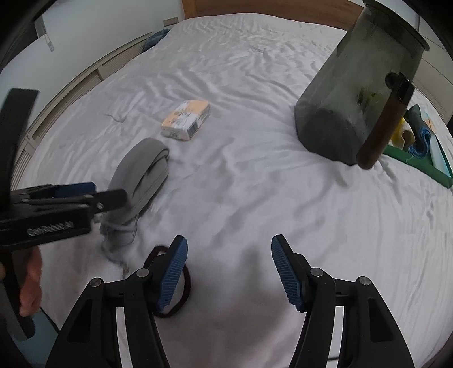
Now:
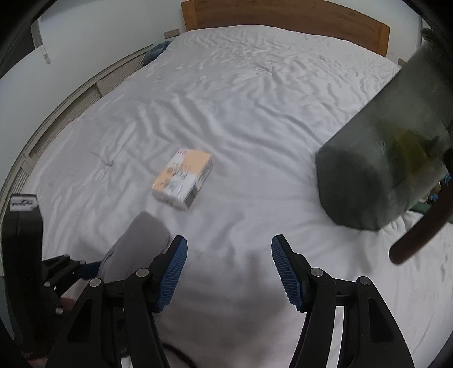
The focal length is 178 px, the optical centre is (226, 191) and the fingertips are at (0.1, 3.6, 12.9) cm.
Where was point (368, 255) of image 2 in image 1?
[344, 176]
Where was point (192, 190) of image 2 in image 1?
[193, 124]
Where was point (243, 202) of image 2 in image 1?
[234, 131]
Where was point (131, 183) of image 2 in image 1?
[142, 129]
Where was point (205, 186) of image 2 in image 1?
[204, 124]
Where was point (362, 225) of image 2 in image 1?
[336, 157]
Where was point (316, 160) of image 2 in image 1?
[294, 110]
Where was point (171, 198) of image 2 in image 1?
[177, 130]
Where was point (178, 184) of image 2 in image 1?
[183, 120]
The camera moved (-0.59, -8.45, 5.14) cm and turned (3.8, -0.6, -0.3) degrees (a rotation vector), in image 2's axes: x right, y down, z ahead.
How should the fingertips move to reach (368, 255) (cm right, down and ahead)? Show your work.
In image 1: (344, 176)
Lens distortion: too large to triangulate
Estimated depth ≈ 15.0 cm
Right of the camera ≈ 17.1 cm
Down from the camera ≈ 7.7 cm
Offset = (right, down, depth) - fingertips = (17.1, 7.7, 15.0) - (0.1, 3.6, 12.9) = (17.0, 4.1, 2.1) cm
Between the fingers? no
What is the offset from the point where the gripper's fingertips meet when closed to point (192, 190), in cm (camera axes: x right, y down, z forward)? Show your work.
In image 1: (193, 124)
Lens distortion: too large to triangulate
Estimated depth ≈ 20.5 cm
Right of the camera = (x - centre x) × depth / focal length = (192 - 226) × 20.5 / 178 = -3.9 cm
Down from the camera = (y - centre y) × depth / focal length = (190 - 191) × 20.5 / 178 = -0.1 cm
Offset = (right, down, depth) - fingertips = (-3.9, -0.1, 20.5) - (0.1, 3.6, 12.9) = (-4.0, -3.7, 7.6) cm
Between the fingers? no
